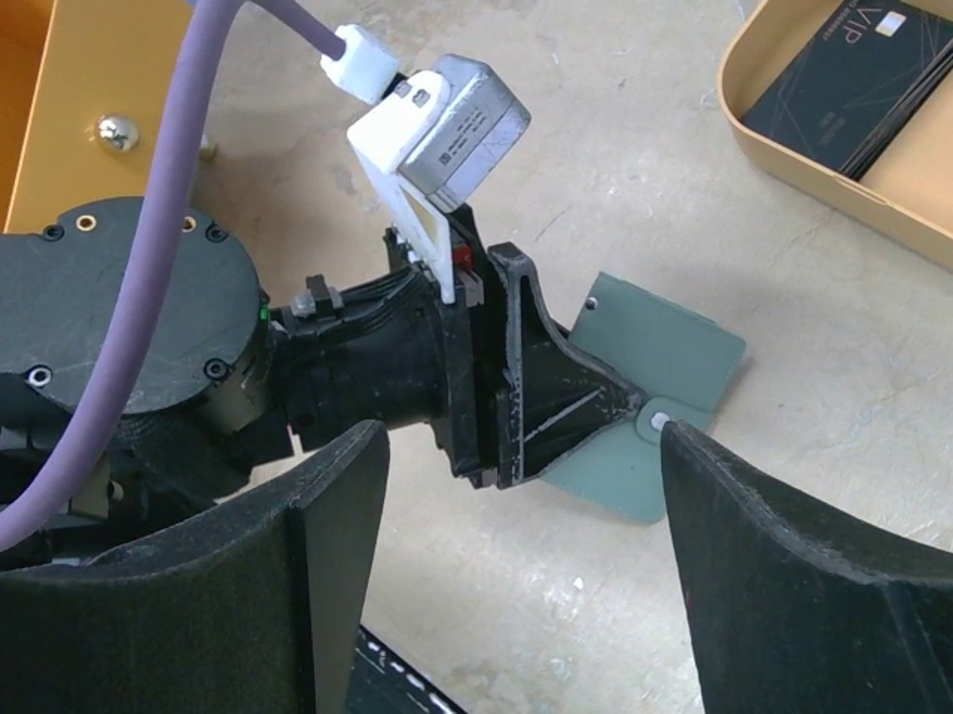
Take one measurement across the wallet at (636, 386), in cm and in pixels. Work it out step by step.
Real size ≈ 10.7 cm
Edges: (584, 498), (675, 305)
Apparent size = √((675 − 584)² + (498 − 305)²) = 213 px
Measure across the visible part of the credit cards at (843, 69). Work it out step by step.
Real size ≈ 6.2 cm
Edges: (808, 40), (906, 121)
Apparent size = √((906 − 808)² + (121 − 40)²) = 127 px
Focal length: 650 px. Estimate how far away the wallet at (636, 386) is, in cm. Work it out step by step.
Depth = focal length × real size ÷ apparent size = 650 × 10.7 ÷ 213 = 32.7 cm
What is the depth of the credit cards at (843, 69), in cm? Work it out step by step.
Depth = focal length × real size ÷ apparent size = 650 × 6.2 ÷ 127 = 31.7 cm
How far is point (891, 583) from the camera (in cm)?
5.6
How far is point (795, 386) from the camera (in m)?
0.31
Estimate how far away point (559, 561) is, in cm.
35.1
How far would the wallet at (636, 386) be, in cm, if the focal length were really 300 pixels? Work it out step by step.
Depth = focal length × real size ÷ apparent size = 300 × 10.7 ÷ 213 = 15.1 cm
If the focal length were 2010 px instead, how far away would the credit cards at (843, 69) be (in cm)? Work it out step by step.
Depth = focal length × real size ÷ apparent size = 2010 × 6.2 ÷ 127 = 98.1 cm
